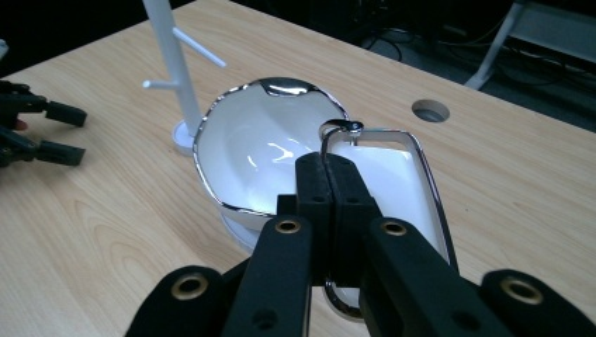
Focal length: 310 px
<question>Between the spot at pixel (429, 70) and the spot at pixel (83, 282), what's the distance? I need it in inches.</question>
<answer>They're about 66.7 in apart.</answer>
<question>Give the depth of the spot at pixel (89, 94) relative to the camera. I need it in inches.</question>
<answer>It's roughly 17.4 in from the lens.</answer>
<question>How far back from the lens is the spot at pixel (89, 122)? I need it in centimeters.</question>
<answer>The depth is 40.0 cm.</answer>
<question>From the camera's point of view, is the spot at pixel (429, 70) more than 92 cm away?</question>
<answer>yes</answer>
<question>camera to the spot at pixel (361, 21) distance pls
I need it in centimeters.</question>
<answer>The camera is 163.6 cm from the spot at pixel (361, 21).</answer>
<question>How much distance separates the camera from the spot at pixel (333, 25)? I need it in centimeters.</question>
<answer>The spot at pixel (333, 25) sits about 160.9 cm away.</answer>
